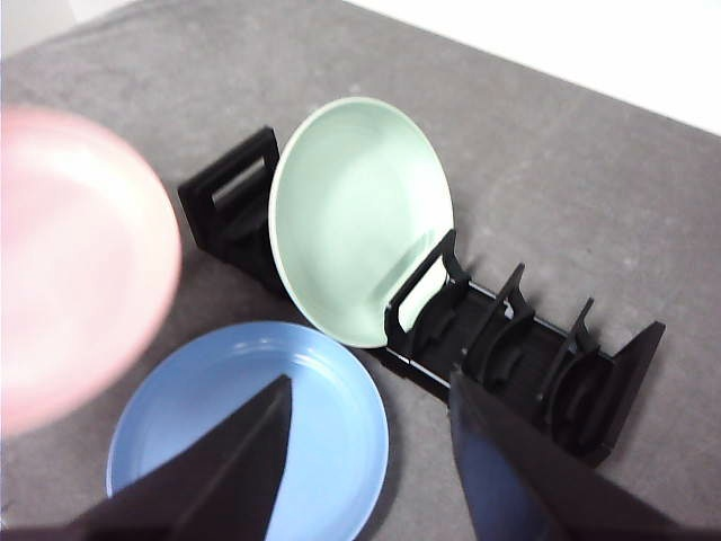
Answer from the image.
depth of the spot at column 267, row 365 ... 0.42 metres
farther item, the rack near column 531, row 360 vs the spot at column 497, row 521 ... the rack near column 531, row 360
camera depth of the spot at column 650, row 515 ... 0.07 metres
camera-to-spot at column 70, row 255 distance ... 0.32 metres
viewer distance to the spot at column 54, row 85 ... 0.69 metres
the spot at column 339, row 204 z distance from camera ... 0.42 metres
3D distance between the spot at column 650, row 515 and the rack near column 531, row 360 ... 0.39 metres
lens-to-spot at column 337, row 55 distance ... 0.75 metres
